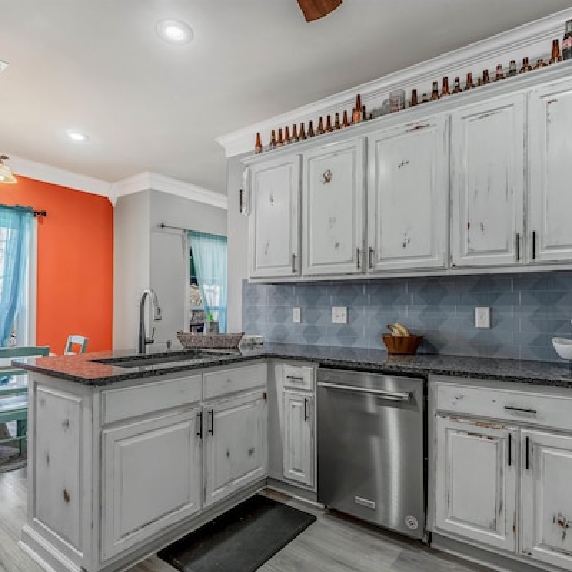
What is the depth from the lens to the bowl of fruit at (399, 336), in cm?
259.2
